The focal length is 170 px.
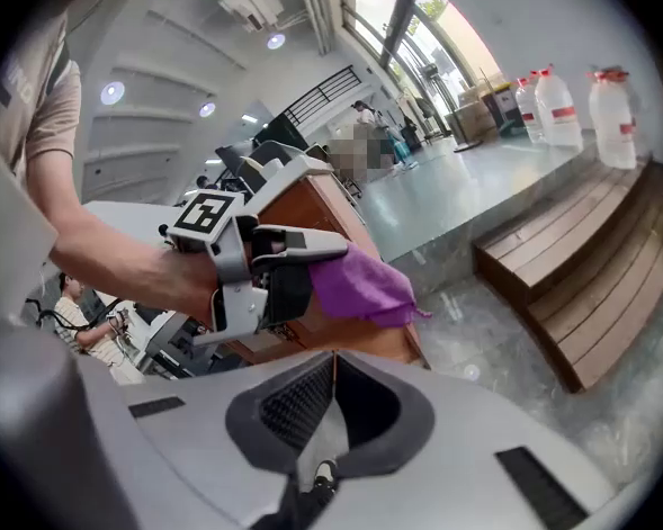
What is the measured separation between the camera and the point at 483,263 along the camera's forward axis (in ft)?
2.012

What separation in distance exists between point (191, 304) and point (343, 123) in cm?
631.8

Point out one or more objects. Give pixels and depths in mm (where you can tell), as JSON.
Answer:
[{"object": "cloth", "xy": [365, 288], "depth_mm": 200}, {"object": "cabinet", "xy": [321, 221], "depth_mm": 284}, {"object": "brown wooden bench", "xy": [579, 284]}]

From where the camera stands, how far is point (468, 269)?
717mm

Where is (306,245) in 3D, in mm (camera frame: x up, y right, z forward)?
(20, -26, 174)

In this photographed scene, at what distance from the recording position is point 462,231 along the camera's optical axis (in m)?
0.633

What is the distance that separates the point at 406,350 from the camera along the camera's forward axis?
0.543 m

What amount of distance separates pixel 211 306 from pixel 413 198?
4.677ft

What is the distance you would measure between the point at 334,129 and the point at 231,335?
6.298m

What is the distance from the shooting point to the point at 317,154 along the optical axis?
48.14 inches

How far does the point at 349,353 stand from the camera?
0.313ft

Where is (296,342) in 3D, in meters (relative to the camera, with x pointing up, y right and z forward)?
(-0.228, -0.103, 0.466)

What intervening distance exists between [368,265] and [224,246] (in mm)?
158

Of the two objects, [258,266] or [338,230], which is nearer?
[258,266]

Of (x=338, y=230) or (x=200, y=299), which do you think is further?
(x=338, y=230)

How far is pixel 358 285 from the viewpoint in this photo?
199 mm

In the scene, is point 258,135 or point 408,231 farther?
point 258,135

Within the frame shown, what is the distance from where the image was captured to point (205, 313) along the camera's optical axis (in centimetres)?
14.1
